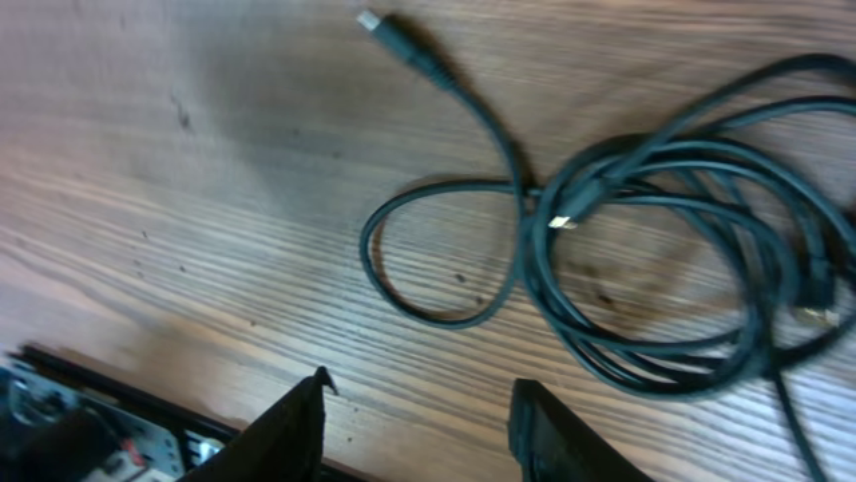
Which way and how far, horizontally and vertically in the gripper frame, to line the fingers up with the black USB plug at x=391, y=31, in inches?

0.6 inches to the left and 3.0 inches up

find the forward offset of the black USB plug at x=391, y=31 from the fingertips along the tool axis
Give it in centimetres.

15.7 centimetres

